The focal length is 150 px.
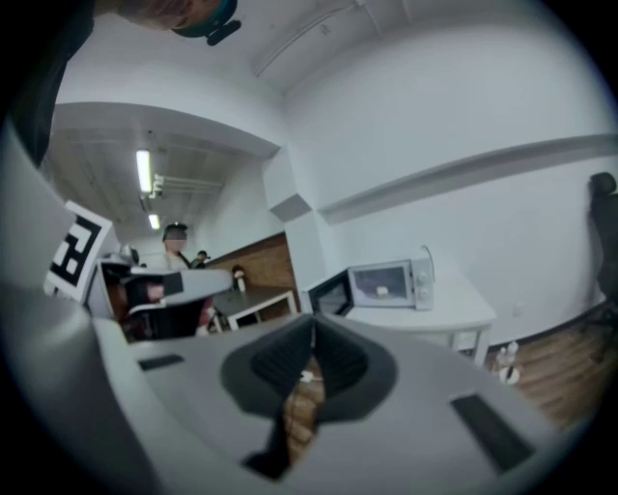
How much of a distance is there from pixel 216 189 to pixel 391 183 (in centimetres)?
331.6

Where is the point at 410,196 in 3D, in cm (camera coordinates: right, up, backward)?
(70.5, 34.1, -88.4)

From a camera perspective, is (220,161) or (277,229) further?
(220,161)

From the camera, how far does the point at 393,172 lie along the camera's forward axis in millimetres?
792

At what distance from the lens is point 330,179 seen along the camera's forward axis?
3.553 feet

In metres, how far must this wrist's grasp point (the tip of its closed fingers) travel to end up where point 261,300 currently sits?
1.57

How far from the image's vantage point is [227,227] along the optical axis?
2537 mm

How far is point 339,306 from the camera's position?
26.67 inches

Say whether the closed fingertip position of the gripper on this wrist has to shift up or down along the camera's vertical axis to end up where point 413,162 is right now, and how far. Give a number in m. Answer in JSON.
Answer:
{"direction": "up", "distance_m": 0.549}

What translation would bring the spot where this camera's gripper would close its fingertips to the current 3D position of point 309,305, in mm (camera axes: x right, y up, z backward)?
(1, -179, -423)

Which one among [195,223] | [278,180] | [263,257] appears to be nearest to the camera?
[278,180]

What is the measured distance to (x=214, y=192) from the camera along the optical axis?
2.85 meters

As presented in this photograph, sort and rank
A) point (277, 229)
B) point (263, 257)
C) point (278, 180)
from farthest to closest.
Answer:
point (263, 257) > point (277, 229) > point (278, 180)

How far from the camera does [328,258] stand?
48.35 inches

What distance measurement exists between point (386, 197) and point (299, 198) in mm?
673

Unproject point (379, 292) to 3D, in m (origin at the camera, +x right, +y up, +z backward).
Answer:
(0.362, -0.252, -0.714)

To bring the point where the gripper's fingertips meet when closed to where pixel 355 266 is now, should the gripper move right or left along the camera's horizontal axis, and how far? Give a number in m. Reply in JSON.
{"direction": "right", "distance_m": 0.243}

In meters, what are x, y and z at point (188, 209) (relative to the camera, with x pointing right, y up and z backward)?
(-3.888, 1.137, -3.768)

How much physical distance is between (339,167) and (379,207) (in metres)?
0.43

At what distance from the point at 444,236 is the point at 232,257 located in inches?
130.08

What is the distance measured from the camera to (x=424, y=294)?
50.9 centimetres

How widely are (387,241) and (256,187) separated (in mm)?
1723

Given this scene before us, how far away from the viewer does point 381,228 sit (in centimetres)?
104.6

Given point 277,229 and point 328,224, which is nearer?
point 328,224

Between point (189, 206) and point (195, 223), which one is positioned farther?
point (195, 223)

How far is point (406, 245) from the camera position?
37.10 inches

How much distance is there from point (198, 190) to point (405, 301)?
12.560 feet
